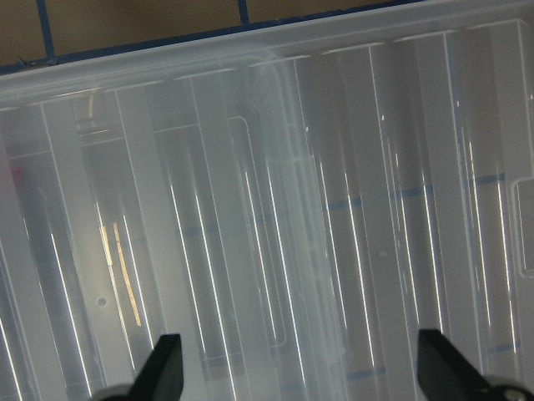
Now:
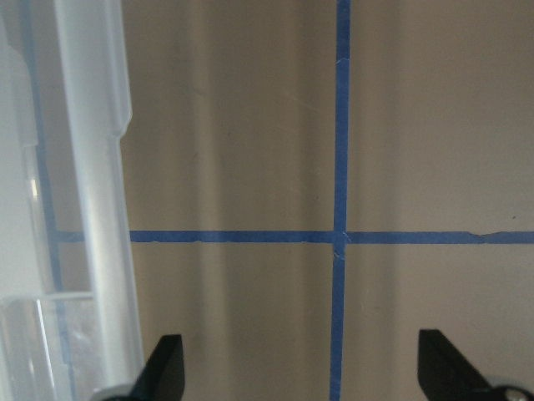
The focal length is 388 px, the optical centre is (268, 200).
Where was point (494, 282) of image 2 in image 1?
out of view
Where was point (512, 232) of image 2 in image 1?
out of view
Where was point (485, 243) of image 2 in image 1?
out of view
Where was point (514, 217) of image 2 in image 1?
out of view
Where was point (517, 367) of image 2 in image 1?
out of view
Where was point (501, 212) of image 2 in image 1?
out of view
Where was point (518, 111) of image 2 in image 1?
out of view
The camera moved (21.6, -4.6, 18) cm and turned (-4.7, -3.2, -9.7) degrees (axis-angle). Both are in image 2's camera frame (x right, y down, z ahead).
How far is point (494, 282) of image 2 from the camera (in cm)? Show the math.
Same point in image 1: out of view, so can't triangulate
Estimated depth ≈ 31.2 cm
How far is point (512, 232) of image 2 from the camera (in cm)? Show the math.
Same point in image 1: out of view, so can't triangulate
Estimated depth ≈ 30.4 cm
